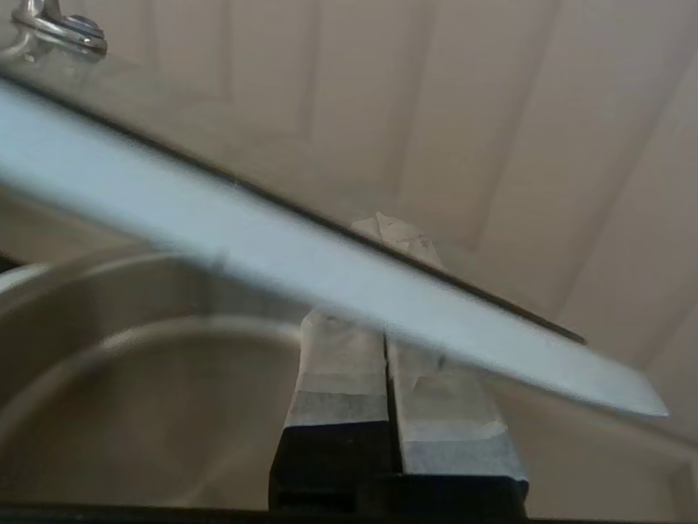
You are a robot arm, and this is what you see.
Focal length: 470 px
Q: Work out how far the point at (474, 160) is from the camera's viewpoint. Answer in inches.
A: 13.3 inches
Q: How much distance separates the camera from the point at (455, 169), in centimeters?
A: 34.6 centimeters
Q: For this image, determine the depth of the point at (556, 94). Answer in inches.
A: 11.8 inches
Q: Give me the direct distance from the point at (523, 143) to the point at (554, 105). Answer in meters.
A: 0.030 meters
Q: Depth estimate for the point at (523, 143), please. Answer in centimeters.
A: 32.0 centimeters
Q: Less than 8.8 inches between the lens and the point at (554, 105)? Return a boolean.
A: false
